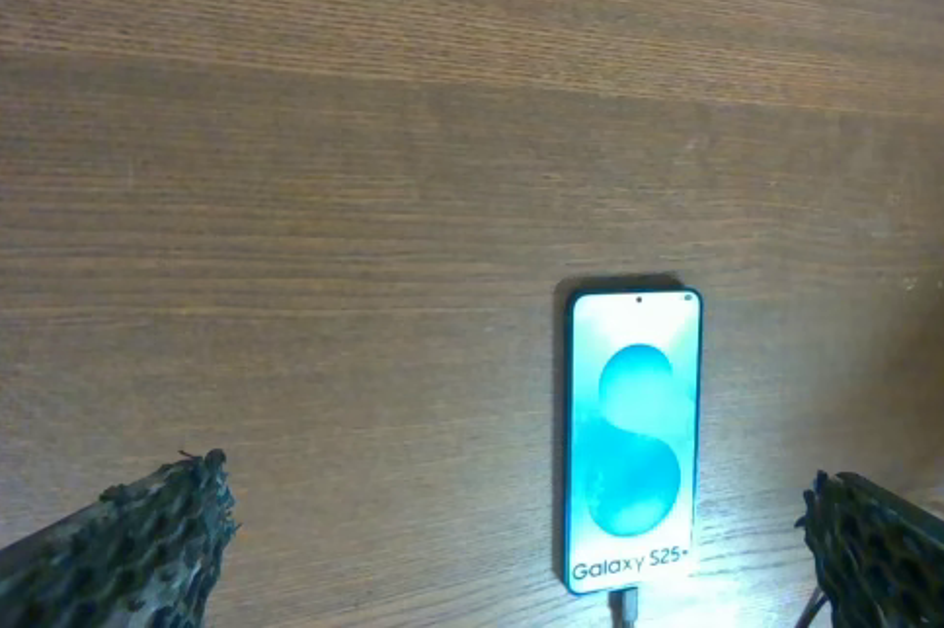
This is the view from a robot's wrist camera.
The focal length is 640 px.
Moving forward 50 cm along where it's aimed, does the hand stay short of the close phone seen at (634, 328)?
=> No.
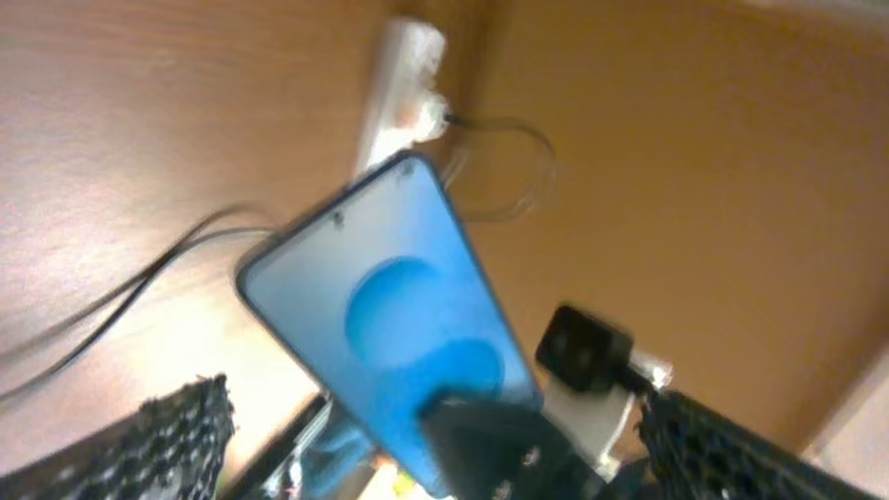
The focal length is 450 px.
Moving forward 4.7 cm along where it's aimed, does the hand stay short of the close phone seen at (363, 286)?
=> Yes.
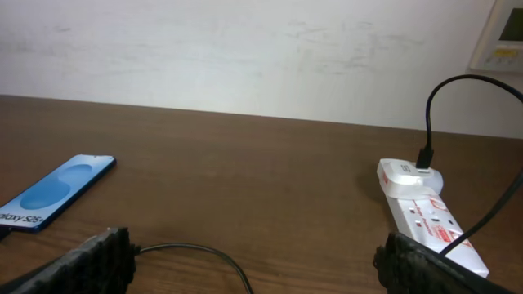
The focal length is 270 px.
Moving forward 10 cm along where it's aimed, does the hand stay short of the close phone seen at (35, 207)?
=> Yes.
